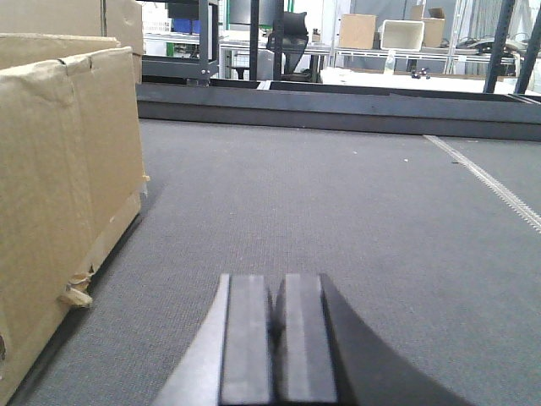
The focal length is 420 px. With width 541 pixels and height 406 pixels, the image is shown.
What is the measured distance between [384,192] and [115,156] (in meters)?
0.380

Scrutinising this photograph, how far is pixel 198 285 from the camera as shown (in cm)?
38.0

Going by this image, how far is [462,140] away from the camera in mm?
887

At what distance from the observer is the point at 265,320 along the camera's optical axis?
0.292 feet

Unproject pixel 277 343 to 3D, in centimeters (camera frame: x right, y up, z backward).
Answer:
(0.2, -3.2, -8.6)

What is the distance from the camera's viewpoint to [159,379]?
283 millimetres

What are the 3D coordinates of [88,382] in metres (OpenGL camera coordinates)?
(-0.119, -0.128, -0.278)

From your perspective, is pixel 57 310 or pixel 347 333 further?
pixel 57 310

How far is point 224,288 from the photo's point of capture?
0.101 m

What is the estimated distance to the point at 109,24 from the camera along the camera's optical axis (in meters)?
0.945

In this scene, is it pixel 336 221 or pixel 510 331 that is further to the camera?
pixel 336 221

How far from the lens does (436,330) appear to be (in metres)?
0.342

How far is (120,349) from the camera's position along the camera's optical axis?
306mm

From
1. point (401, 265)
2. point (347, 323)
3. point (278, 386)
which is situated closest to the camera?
point (278, 386)

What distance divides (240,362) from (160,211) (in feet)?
1.511

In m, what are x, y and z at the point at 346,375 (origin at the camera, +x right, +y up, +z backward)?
(0.013, -0.032, -0.072)

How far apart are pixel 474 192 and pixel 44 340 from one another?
1.914 feet

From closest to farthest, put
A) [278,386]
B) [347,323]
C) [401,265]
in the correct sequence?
[278,386], [347,323], [401,265]

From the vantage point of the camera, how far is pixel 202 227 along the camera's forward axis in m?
0.484

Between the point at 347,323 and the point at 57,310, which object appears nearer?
the point at 347,323

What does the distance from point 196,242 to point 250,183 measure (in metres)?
0.188

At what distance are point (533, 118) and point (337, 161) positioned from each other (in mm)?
523

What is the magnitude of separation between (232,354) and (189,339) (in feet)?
0.847
